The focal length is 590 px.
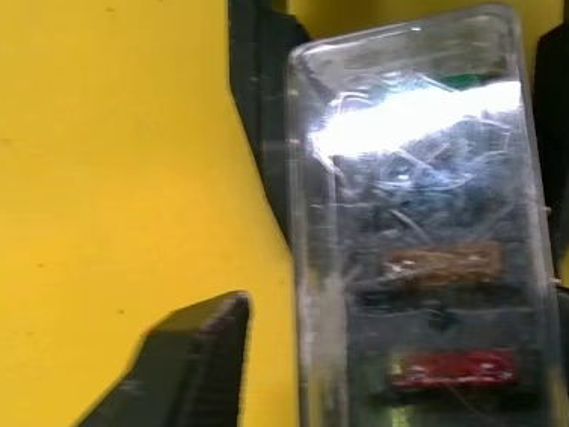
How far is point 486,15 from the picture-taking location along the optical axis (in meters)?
0.100

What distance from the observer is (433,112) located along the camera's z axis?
103 mm

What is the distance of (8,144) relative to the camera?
0.158 m

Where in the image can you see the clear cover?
(420, 290)

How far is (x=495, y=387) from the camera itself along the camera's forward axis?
0.087 meters

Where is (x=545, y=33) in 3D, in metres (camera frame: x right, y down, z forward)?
(0.056, -0.038, 0.122)

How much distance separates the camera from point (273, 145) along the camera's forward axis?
0.388 feet

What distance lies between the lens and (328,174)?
10.6cm

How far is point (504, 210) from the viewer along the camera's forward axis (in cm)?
9.6

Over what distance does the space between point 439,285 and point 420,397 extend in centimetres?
1.9

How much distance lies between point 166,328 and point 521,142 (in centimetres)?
6.6

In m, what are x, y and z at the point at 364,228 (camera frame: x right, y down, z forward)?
(0.014, 0.003, 0.102)

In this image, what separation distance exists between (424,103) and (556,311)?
0.139ft

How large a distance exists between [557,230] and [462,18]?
0.043 metres

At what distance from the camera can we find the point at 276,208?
0.119 metres
